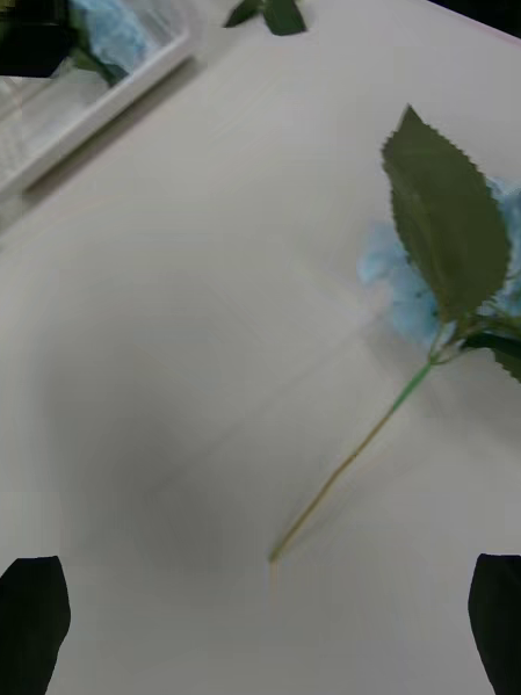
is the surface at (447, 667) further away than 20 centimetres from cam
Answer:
Yes
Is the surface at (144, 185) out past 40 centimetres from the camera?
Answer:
Yes
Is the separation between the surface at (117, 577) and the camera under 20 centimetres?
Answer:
No
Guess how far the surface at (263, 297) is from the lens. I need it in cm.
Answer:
40.6 centimetres
